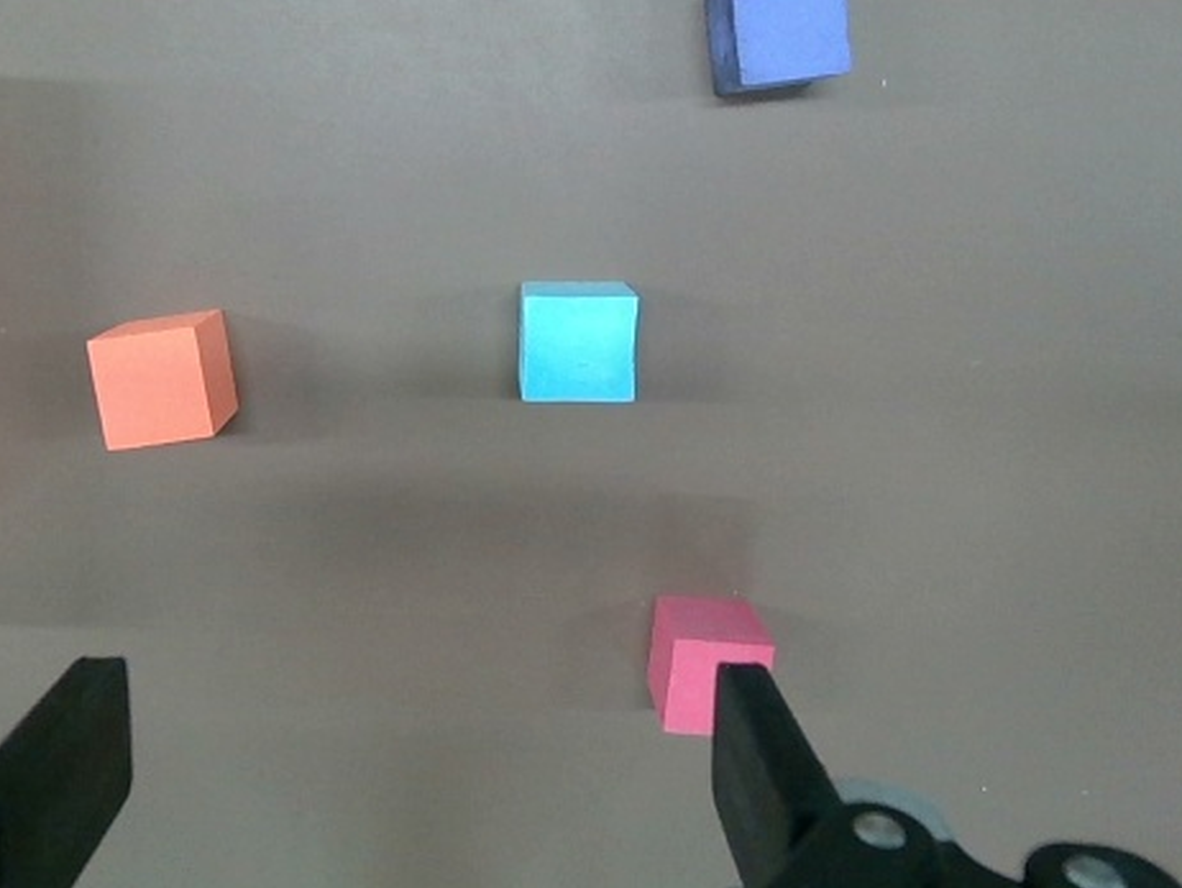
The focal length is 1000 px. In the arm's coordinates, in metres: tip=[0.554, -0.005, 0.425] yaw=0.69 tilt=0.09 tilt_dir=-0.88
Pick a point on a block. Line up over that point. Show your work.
Block: pixel (165, 387)
Going straight down, the gripper lands at: (471, 286)
Offset right in the picture: about -0.166 m
Offset up in the picture: about -0.041 m
Picture right, in the arm's axes = (cos(yaw), sin(yaw)) = (cos(0.69), sin(0.69)) = (0.771, 0.637)
Picture up, in the arm's axes = (-sin(yaw), cos(yaw)) = (-0.637, 0.771)
Move = offset right * picture right + offset up * picture up = -0.166 * (0.771, 0.637) + (-0.041) * (-0.637, 0.771) = (-0.102, -0.137) m
New position = tip + move = (0.554, -0.005) + (-0.102, -0.137) = (0.452, -0.142) m
Length of the move = sqrt((-0.102)^2 + (-0.137)^2) = 0.171 m
Lined up before moving (within 0.02 m)? 0.171 >= 0.02, so no
